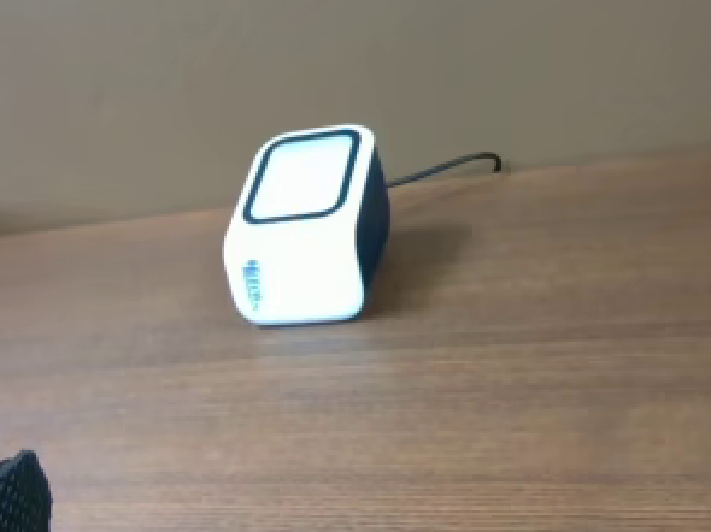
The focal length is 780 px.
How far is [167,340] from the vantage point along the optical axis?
534 millimetres

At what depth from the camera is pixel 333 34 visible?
1.968ft

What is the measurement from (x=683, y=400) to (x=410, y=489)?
131 mm

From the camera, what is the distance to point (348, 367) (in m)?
0.450

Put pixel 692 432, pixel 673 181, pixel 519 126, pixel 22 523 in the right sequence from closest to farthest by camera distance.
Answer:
pixel 22 523 < pixel 692 432 < pixel 673 181 < pixel 519 126

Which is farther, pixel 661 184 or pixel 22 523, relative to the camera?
pixel 661 184

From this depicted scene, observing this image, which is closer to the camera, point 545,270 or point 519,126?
point 545,270

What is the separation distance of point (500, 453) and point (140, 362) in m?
0.259

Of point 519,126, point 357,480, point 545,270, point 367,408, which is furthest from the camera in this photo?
point 519,126

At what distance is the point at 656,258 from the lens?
1.496 feet

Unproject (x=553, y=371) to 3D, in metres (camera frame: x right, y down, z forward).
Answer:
(0.102, 0.054, 0.397)

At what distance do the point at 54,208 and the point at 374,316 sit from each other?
418 mm

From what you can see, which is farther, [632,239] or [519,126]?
[519,126]

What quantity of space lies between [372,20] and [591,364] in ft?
1.064

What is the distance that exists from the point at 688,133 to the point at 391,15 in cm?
24.0

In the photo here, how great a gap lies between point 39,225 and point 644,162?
1.858ft

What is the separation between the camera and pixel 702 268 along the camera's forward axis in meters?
0.435

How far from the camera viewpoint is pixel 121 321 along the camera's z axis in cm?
57.6

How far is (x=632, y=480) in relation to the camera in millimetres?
324

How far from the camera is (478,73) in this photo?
1.916 feet

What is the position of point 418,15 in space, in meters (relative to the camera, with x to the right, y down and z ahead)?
(0.048, -0.188, 0.573)

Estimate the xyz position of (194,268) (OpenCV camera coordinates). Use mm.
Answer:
(-123, 1, 621)

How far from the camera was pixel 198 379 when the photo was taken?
0.483 m
